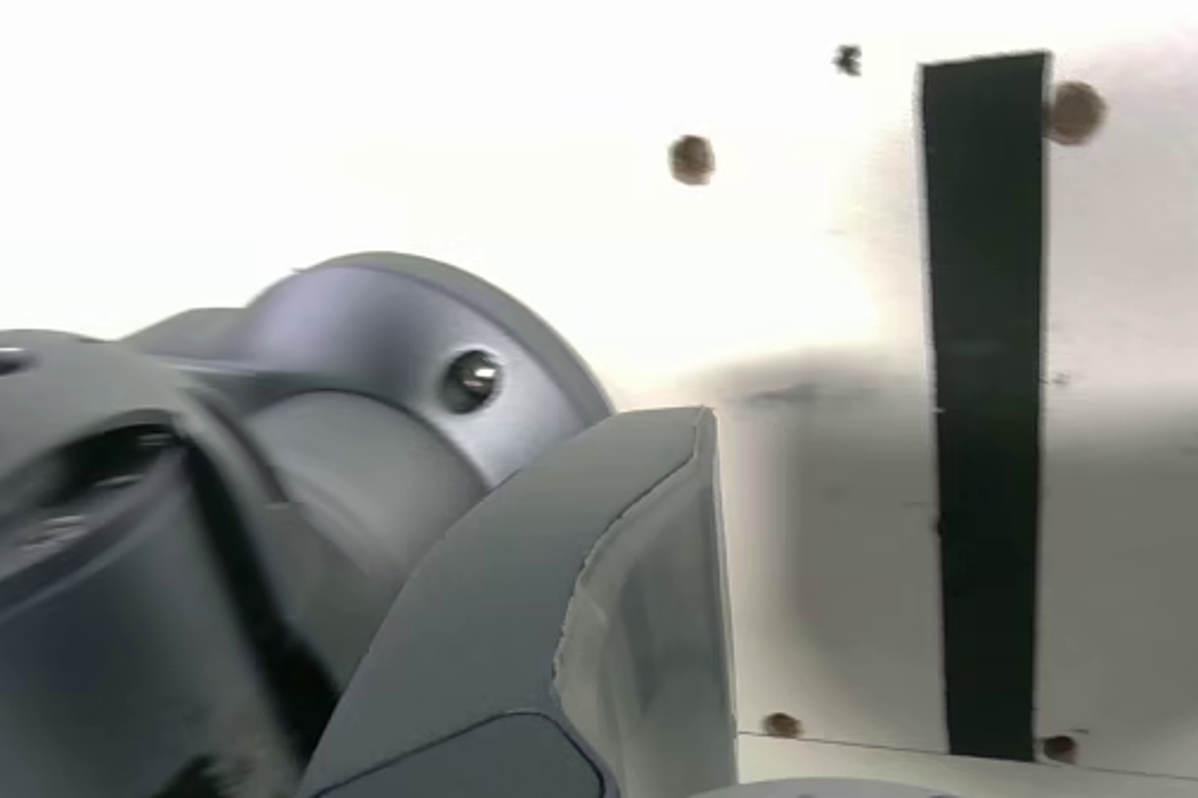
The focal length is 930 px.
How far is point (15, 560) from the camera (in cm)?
10.8
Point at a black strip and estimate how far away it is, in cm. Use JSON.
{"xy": [981, 105], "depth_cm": 14.9}
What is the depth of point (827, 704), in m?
0.223
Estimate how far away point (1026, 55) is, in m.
0.144
